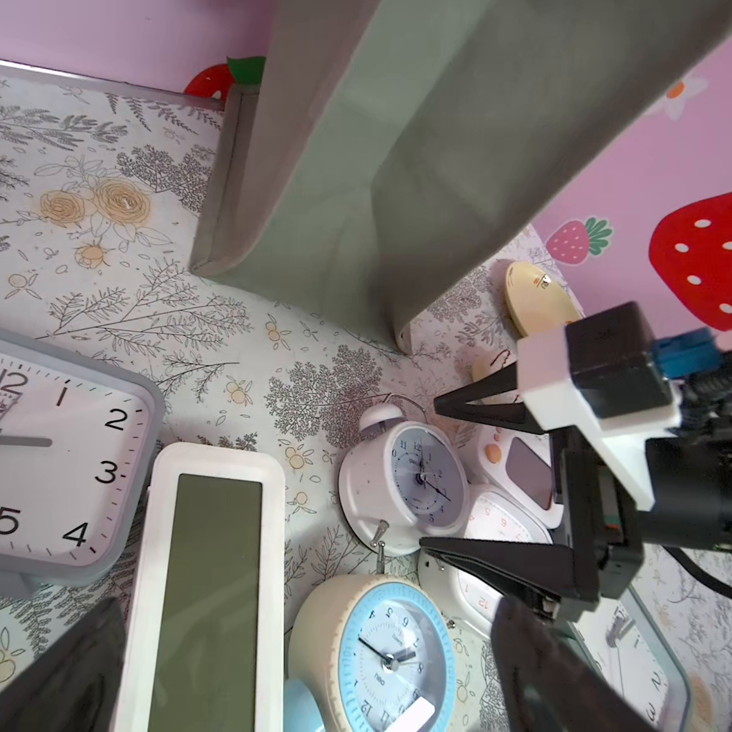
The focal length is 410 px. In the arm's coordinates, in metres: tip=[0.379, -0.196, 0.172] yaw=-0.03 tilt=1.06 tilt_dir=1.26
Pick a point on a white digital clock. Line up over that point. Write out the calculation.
White digital clock: at (204, 590)
Where the gripper would land: (203, 620)
Gap right in the picture ≈ -0.001 m
Gap up in the picture ≈ 0.012 m
Picture right, in the arm's axes = (cos(yaw), sin(yaw)) = (cos(-0.03), sin(-0.03)) = (1.000, -0.030)
Picture up, in the arm's axes = (-sin(yaw), cos(yaw)) = (0.030, 1.000)
Move = gap right × picture right + gap up × picture up = -0.001 × (1.000, -0.030) + 0.012 × (0.030, 1.000) = (-0.001, 0.012) m
Target = tip + move = (0.379, -0.196) + (-0.001, 0.012) = (0.378, -0.184) m
Length of the move = √((-0.001)² + 0.012²) = 0.012 m
Already lined up (within 0.02 m)? 0.012 < 0.02, so yes
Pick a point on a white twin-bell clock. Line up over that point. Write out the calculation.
White twin-bell clock: at (409, 483)
Where the gripper would land: (203, 620)
Gap right in the picture ≈ 0.129 m
Gap up in the picture ≈ 0.077 m
Picture right, in the arm's axes = (cos(yaw), sin(yaw)) = (cos(-0.03), sin(-0.03)) = (1.000, -0.030)
Picture up, in the arm's axes = (-sin(yaw), cos(yaw)) = (0.030, 1.000)
Move = gap right × picture right + gap up × picture up = 0.129 × (1.000, -0.030) + 0.077 × (0.030, 1.000) = (0.131, 0.073) m
Target = tip + move = (0.379, -0.196) + (0.131, 0.073) = (0.510, -0.123) m
Length of the move = √(0.131² + 0.073²) = 0.150 m
Already lined up (within 0.02 m)? 0.150 ≥ 0.02, so no
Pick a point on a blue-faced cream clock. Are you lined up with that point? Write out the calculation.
Blue-faced cream clock: at (381, 654)
Where the gripper would land: (203, 620)
Gap right in the picture ≈ 0.105 m
Gap up in the picture ≈ -0.014 m
Picture right, in the arm's axes = (cos(yaw), sin(yaw)) = (cos(-0.03), sin(-0.03)) = (1.000, -0.030)
Picture up, in the arm's axes = (-sin(yaw), cos(yaw)) = (0.030, 1.000)
Move = gap right × picture right + gap up × picture up = 0.105 × (1.000, -0.030) + (-0.014) × (0.030, 1.000) = (0.105, -0.017) m
Target = tip + move = (0.379, -0.196) + (0.105, -0.017) = (0.484, -0.213) m
Length of the move = √(0.105² + (-0.017)²) = 0.106 m
Lined up (within 0.02 m)? 0.106 ≥ 0.02, so no
